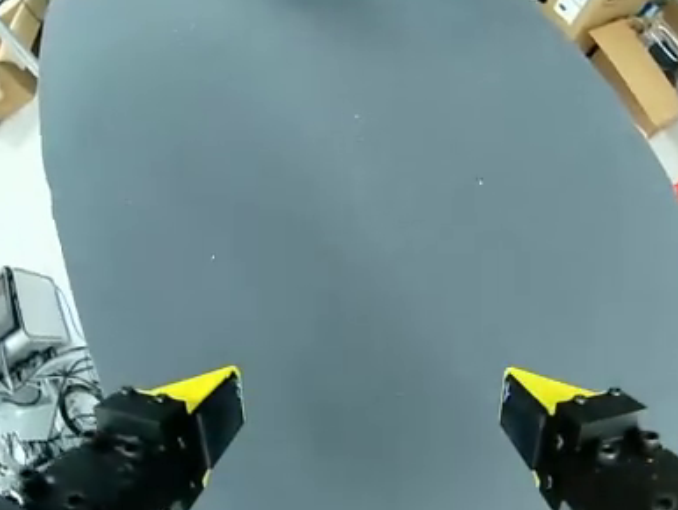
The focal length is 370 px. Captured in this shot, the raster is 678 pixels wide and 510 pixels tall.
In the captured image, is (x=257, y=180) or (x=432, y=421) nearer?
(x=432, y=421)

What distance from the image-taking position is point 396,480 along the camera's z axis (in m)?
0.28

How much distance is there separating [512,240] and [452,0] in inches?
12.86

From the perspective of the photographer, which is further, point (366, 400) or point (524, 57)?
point (524, 57)

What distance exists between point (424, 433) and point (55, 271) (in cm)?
121.9

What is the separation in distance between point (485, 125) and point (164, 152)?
13.09 inches

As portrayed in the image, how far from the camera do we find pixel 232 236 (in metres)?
0.32

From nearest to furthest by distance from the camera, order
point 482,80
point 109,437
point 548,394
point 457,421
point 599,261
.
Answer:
point 109,437 → point 548,394 → point 457,421 → point 599,261 → point 482,80

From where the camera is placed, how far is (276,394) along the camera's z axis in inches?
11.51

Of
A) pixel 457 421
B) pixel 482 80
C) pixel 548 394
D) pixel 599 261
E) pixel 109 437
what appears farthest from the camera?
pixel 482 80

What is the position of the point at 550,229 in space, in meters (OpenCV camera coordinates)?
(0.209, -0.023, 0.322)

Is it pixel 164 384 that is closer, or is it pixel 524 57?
pixel 164 384

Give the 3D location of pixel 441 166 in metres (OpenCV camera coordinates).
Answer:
(0.097, -0.084, 0.334)

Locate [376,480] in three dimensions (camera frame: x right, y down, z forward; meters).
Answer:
(0.029, 0.197, 0.277)

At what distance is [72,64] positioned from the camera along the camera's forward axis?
36.7 centimetres

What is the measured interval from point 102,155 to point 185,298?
0.633ft

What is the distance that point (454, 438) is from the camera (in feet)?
0.93

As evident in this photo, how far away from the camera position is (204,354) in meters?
0.30

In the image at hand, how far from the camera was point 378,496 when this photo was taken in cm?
27.4

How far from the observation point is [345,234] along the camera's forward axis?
1.051ft

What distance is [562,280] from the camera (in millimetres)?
312

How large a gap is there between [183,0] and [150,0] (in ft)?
0.21

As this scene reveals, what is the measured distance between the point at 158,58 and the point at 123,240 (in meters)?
0.22
